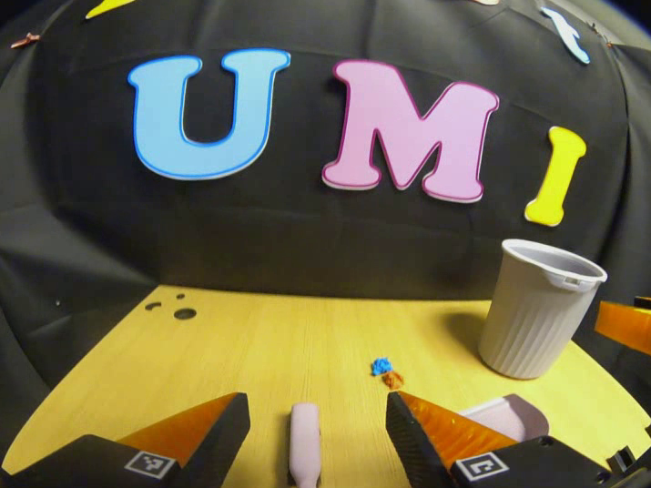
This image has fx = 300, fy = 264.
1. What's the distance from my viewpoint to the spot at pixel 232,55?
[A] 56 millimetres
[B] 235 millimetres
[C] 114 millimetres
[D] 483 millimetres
D
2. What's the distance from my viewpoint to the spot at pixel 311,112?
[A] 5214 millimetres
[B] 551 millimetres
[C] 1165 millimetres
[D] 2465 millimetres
B
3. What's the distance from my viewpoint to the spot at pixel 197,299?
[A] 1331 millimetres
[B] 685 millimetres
B
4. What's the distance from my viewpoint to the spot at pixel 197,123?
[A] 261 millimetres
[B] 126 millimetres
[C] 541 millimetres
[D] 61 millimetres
C
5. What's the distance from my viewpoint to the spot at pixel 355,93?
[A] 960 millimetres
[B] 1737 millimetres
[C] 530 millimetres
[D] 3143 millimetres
C
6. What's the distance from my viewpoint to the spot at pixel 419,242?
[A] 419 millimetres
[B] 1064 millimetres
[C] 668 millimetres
C
